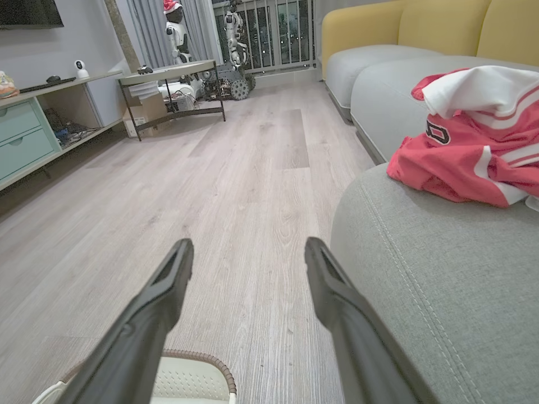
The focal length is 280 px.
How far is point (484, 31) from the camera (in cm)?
136.7
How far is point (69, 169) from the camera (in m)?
1.96
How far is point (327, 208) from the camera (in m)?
1.04
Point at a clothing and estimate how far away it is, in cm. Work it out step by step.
Location: (500, 152)
Edges: (495, 205), (524, 70)
Span in the image = √((524 − 495)² + (205 − 70)²) = 138 px
Real span ≈ 14.7 cm
Depth = focal length × real span ÷ span in the image = 280 × 14.7 ÷ 138 = 29.8 cm
